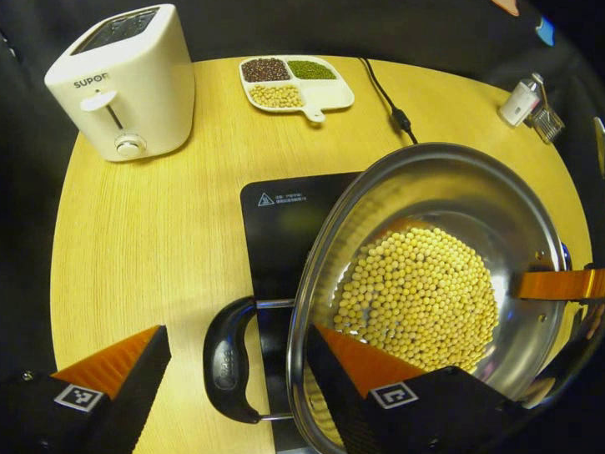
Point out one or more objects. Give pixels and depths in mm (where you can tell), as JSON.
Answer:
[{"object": "small white bottle", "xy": [519, 101]}, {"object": "round wooden table", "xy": [135, 231], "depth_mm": 235}, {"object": "black induction cooktop", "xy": [284, 224]}, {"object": "steel pot", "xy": [435, 191]}, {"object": "white toaster", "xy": [126, 83], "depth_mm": 157}]

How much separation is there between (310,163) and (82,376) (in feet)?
0.963

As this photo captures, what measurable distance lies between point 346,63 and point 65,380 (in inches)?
22.28

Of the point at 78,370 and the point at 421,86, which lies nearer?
the point at 78,370

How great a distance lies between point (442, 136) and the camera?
0.356 m

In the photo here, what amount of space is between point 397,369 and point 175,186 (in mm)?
273

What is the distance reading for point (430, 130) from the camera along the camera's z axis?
0.353 meters

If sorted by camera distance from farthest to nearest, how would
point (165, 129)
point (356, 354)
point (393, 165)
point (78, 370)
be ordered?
1. point (165, 129)
2. point (393, 165)
3. point (356, 354)
4. point (78, 370)

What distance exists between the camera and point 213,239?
24.5cm

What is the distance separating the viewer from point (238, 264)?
0.241 metres

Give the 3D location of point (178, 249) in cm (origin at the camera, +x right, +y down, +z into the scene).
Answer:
(-11.9, 2.6, 23.5)

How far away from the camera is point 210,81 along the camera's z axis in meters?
0.333

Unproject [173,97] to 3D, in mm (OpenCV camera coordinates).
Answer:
(-117, -146, 208)

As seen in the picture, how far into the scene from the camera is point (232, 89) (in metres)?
0.330

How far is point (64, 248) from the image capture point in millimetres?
212

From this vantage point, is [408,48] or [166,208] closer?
[166,208]

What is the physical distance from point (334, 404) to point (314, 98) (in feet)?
1.199

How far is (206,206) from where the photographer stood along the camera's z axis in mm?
257
